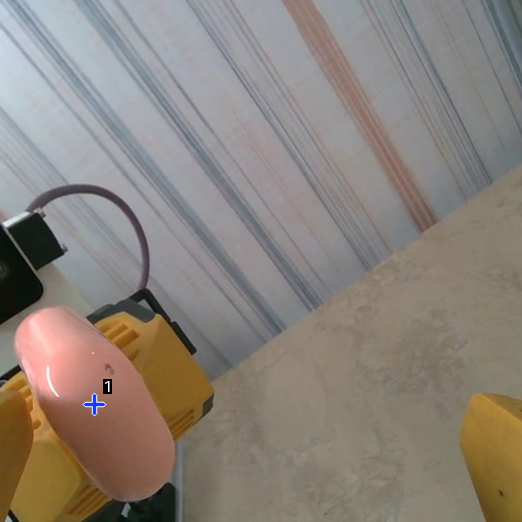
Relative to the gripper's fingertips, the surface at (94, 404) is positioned 3.2 centimetres left, 0.4 centimetres up and 0.2 centimetres back.
